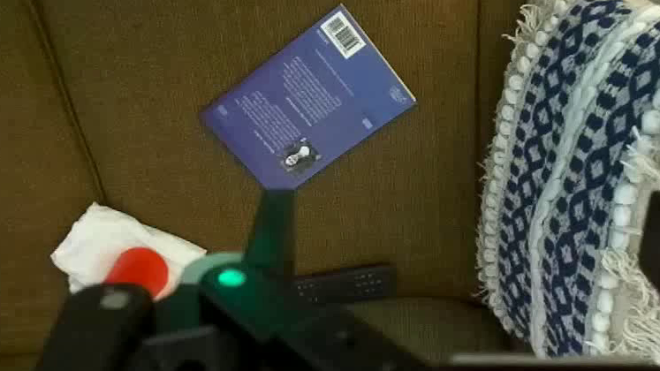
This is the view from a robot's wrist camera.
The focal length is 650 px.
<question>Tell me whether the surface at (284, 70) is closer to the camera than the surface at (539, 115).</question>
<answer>no</answer>
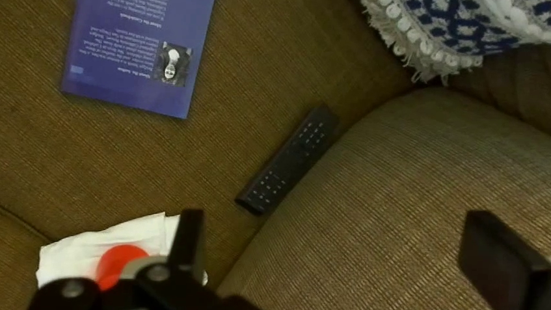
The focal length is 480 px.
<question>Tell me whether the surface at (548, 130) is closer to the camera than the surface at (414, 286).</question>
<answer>no</answer>
